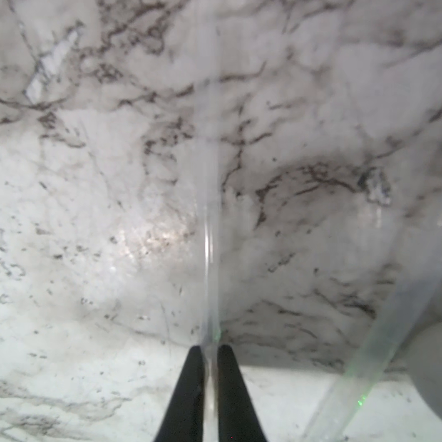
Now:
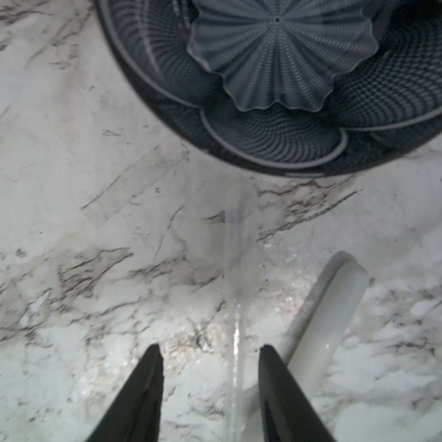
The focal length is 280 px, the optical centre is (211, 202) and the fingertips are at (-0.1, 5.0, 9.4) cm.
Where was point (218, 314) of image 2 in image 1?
[431, 127]
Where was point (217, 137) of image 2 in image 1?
out of view
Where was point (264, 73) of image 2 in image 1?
out of view
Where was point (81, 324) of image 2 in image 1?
[138, 110]
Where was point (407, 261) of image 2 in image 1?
out of view
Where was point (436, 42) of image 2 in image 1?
out of view
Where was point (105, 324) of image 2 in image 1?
[183, 118]
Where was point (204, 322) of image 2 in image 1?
[391, 141]
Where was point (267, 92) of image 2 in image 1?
out of view
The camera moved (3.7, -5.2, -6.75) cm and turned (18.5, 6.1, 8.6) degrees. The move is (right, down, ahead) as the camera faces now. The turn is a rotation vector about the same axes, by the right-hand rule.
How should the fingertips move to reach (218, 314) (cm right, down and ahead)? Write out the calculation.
Match in image 1: (431, 127)
Lens distortion: small
Without the rotation = (431, 127) rotated by (-18.5, -6.1, -8.6) degrees = (372, 195)
Parallax in x = 372 - 218 = 154 px
Pixels from centre = 372 - 211 = 161 px
Depth = (focal length * move right - pixels from centre * move ahead) / parallax = (280 * 3.7 - 161 * (-6.75)) / 154 = (1036 - (-1086.75)) / 154 = 2122.75 / 154 = 13.8 cm
Right of the camera ≈ 0.3 cm
Down from the camera ≈ 5.2 cm
From the fingertips = (right, down, depth) - fingertips = (0.3, 5.2, 13.8) - (-0.1, 5.0, 9.4) = (0.4, 0.2, 4.4) cm
Between the fingers? no
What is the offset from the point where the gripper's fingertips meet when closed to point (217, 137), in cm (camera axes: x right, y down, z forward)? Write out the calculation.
Match in image 1: out of view, so can't triangulate
Depth ≈ 7.9 cm
Right of the camera = (x - centre x) * depth / focal length = (217 - 211) * 7.9 / 280 = 0.2 cm
Down from the camera = (y - centre y) * depth / focal length = (137 - 202) * 7.9 / 280 = -1.8 cm
From the fingertips = (right, down, depth) - fingertips = (0.2, -1.8, 7.9) - (-0.1, 5.0, 9.4) = (0.3, -6.8, -1.5) cm
Between the fingers? no
